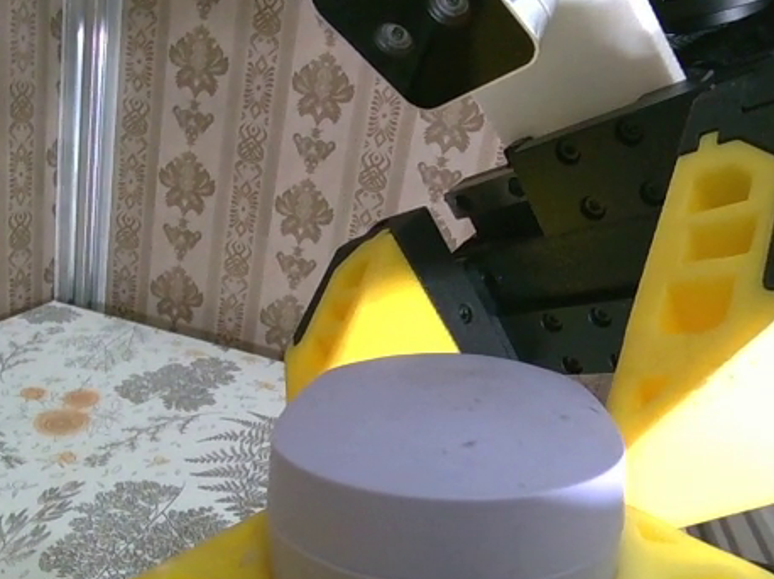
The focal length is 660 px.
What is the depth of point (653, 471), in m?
0.089
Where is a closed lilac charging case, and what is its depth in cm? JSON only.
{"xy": [445, 519], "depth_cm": 5.6}
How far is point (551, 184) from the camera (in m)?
0.162
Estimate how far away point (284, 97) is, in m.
0.703
